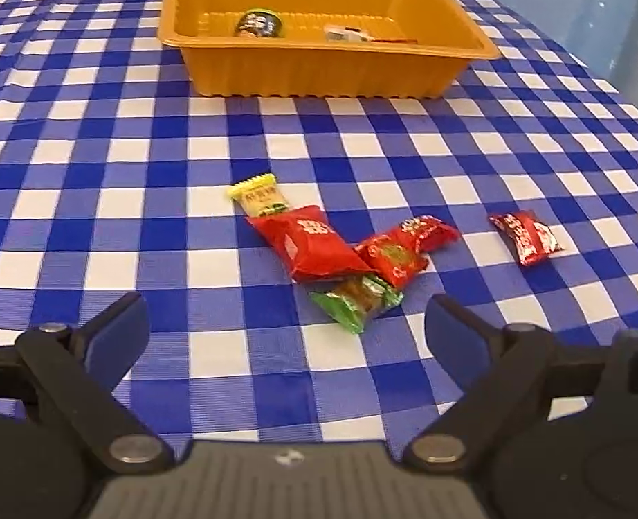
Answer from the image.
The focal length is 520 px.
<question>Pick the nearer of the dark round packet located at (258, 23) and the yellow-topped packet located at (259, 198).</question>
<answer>the yellow-topped packet</answer>
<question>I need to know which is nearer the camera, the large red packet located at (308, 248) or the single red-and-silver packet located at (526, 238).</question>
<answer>the large red packet</answer>
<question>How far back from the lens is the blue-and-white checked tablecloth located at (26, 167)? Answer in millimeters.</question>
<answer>309 millimeters</answer>
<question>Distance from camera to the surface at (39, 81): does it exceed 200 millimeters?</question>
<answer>yes</answer>
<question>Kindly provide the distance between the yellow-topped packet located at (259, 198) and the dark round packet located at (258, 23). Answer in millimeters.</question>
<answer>236 millimeters</answer>
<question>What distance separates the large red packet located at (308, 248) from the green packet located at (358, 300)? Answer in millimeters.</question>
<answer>36 millimeters</answer>
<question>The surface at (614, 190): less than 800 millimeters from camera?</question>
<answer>yes</answer>
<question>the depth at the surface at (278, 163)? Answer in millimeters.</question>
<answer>347 millimeters</answer>
